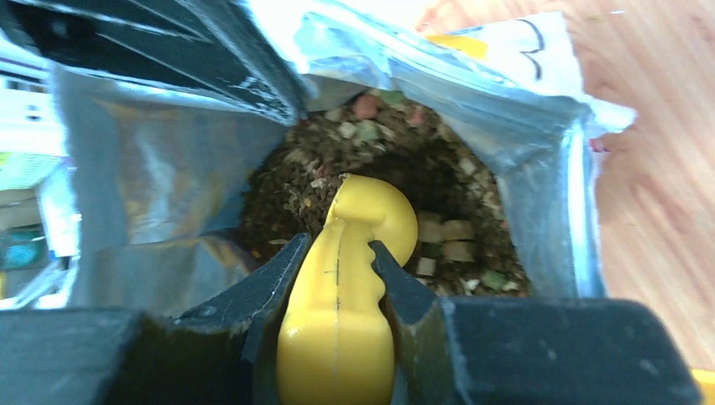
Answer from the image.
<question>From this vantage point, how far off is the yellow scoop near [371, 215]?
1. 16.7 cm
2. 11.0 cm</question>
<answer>1.</answer>
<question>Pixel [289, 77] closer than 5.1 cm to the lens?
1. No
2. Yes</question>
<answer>1.</answer>
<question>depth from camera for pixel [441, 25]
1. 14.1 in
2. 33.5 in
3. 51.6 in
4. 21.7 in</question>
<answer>1.</answer>
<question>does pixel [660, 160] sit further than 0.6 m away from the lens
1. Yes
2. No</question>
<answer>2.</answer>
